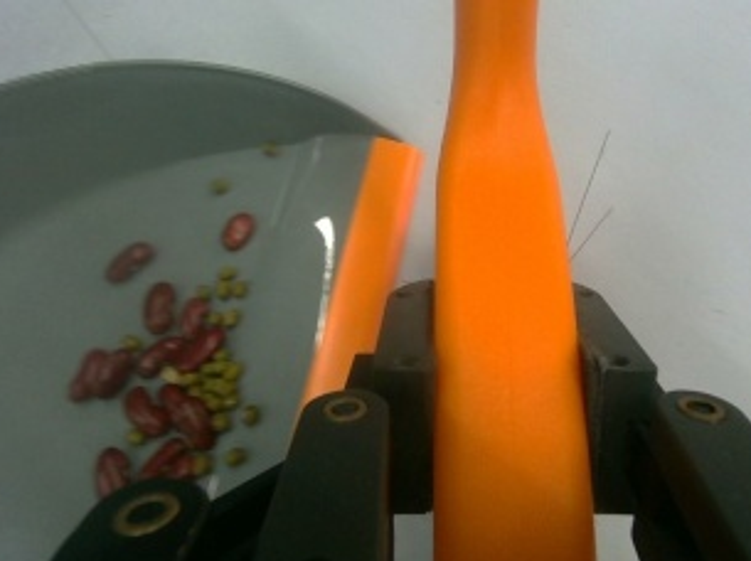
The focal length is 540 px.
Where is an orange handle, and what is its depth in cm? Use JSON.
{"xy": [513, 485], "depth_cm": 7.4}
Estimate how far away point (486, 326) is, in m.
0.085
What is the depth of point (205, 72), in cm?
16.2
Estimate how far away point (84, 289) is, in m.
0.168
